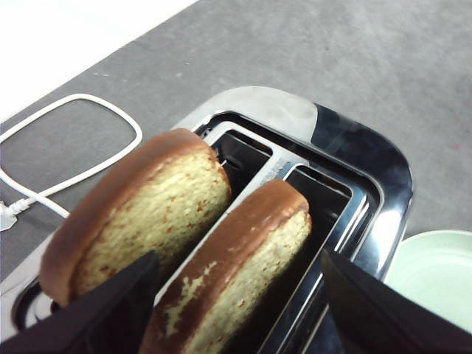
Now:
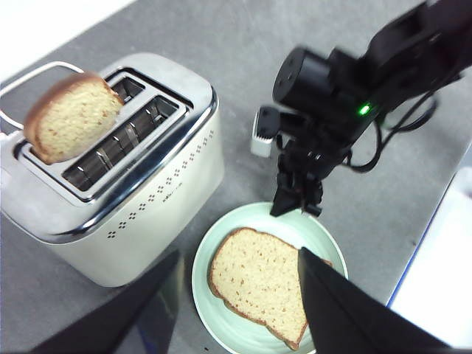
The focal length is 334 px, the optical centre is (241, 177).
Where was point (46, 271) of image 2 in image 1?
out of view
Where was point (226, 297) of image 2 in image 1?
out of view
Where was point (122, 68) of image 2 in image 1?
[220, 115]
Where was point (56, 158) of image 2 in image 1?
hidden
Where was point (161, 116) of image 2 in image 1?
hidden
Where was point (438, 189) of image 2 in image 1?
out of view
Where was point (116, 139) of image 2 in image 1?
hidden
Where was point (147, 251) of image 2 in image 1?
out of view
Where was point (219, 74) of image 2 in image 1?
hidden
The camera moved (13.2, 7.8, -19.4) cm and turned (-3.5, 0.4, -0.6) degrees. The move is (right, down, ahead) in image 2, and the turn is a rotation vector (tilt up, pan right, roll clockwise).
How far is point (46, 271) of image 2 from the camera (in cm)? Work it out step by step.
In image 1: out of view, so can't triangulate
Estimated depth ≈ 47.1 cm
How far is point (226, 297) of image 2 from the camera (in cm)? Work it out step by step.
In image 1: out of view, so can't triangulate
Estimated depth ≈ 41.9 cm
